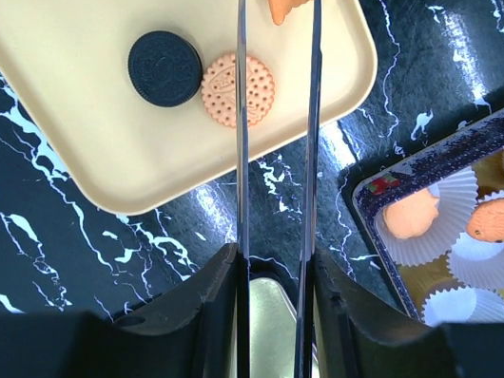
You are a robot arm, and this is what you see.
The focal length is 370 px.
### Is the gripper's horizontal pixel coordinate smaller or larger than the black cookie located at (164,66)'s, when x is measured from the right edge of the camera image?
Smaller.

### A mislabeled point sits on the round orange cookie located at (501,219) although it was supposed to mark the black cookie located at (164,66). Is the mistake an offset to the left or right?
Right.

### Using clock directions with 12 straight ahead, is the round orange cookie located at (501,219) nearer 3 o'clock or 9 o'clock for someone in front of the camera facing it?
9 o'clock.

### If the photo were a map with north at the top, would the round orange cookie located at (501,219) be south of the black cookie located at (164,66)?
Yes.

